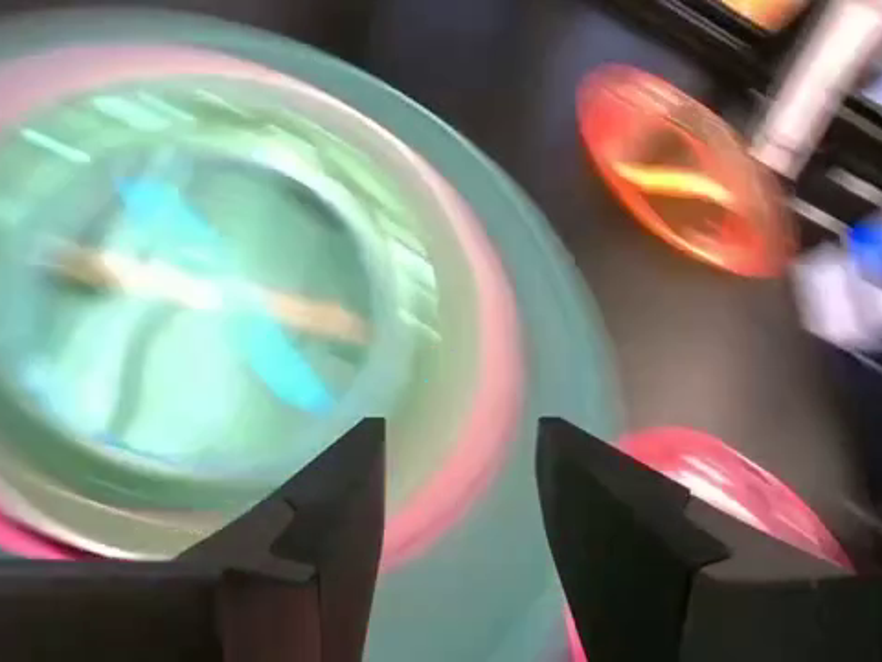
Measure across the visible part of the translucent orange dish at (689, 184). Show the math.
Actual size ≈ 18.7 cm
Edge pixels: (588, 77), (780, 269)
Apparent size = √((780 − 588)² + (269 − 77)²) = 272 px
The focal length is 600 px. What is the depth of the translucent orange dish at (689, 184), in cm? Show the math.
Distance from the camera = focal length × actual size / apparent size = 600 × 18.7 / 272 = 41.2 cm
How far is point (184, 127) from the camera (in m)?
0.212
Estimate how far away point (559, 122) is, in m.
0.379
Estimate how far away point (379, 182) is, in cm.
23.5
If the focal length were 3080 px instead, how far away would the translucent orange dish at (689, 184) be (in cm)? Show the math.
Distance from the camera = focal length × actual size / apparent size = 3080 × 18.7 / 272 = 211.8 cm
